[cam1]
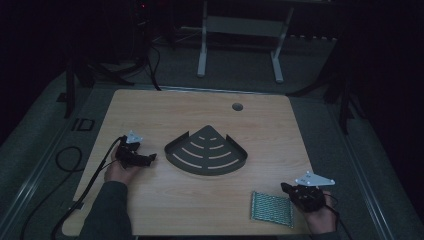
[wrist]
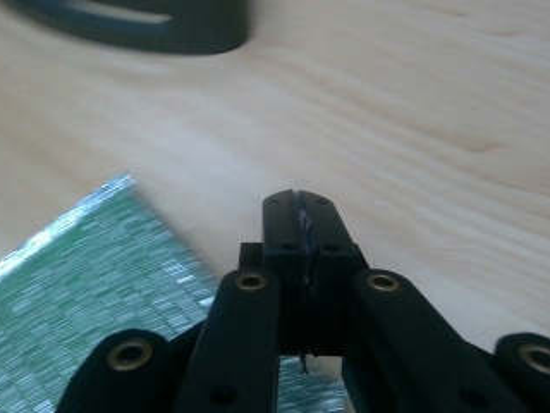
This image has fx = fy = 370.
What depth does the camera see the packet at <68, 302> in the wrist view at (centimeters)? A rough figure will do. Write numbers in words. Fifteen centimetres.
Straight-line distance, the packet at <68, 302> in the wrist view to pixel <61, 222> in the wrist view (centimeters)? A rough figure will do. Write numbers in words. Four centimetres.
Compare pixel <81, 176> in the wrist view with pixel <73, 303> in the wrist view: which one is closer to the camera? Pixel <73, 303> in the wrist view.
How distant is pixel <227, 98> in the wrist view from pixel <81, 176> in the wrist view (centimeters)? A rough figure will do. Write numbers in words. Nine centimetres.
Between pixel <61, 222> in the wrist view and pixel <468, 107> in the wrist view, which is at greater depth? Pixel <468, 107> in the wrist view.
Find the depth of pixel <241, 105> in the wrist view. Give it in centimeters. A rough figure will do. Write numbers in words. Twenty centimetres.
